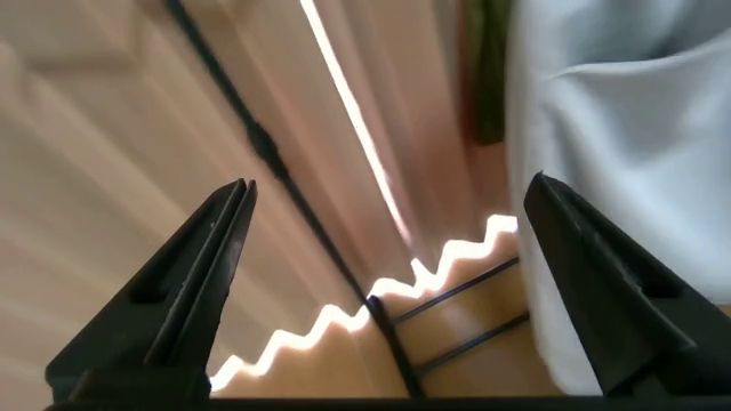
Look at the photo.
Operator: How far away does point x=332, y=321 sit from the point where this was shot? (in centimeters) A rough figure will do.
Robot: 122 cm
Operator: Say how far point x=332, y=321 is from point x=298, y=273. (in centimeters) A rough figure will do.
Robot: 25 cm
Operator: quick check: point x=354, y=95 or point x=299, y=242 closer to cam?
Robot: Point x=354, y=95
